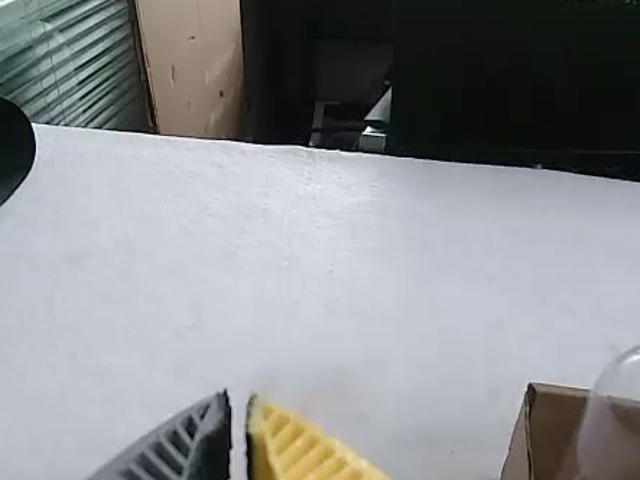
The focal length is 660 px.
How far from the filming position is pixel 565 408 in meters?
0.200

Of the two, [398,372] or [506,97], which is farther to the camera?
[506,97]

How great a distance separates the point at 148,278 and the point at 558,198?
0.214 m

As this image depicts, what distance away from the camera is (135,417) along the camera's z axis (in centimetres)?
23.3

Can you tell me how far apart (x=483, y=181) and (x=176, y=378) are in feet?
0.653

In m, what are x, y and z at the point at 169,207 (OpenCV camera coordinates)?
(-0.074, -0.016, 0.320)

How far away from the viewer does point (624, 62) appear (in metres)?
0.469

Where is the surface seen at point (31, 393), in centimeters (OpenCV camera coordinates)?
(-10.7, 5.7, 23.4)

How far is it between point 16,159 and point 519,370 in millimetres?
270

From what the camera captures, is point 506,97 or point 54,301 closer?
point 54,301

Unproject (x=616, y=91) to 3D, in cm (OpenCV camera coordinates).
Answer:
(20.4, -10.2, 47.8)

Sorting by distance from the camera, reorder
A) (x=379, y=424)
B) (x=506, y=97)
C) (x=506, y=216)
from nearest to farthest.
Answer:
(x=379, y=424)
(x=506, y=216)
(x=506, y=97)

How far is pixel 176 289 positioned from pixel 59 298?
0.049 metres

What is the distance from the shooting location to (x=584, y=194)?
0.359 meters

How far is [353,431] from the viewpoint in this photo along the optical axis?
0.773ft

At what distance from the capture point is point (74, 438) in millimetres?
224

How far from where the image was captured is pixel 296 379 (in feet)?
0.824

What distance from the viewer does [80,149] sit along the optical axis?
35.1 cm

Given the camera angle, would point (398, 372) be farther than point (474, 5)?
No

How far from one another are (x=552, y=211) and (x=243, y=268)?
0.534 feet

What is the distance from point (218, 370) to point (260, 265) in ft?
0.198

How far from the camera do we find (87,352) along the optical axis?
0.250 meters

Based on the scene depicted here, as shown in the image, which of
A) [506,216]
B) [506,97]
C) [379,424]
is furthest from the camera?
[506,97]
